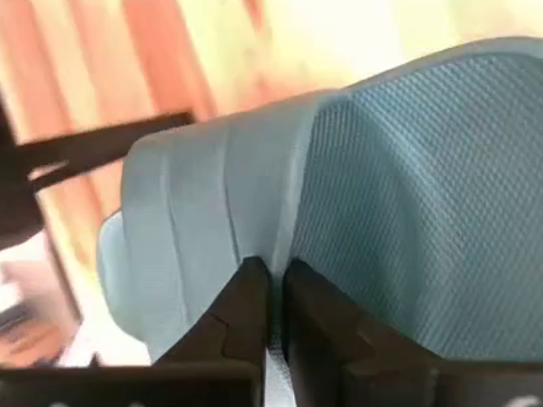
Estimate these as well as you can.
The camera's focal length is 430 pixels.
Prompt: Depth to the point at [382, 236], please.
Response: 13.1 centimeters from the camera.

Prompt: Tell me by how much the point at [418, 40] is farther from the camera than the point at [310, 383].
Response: Roughly 7.2 centimeters.

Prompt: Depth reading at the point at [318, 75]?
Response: Its depth is about 17.2 centimeters.

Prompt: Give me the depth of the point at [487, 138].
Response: The depth is 10.8 centimeters.

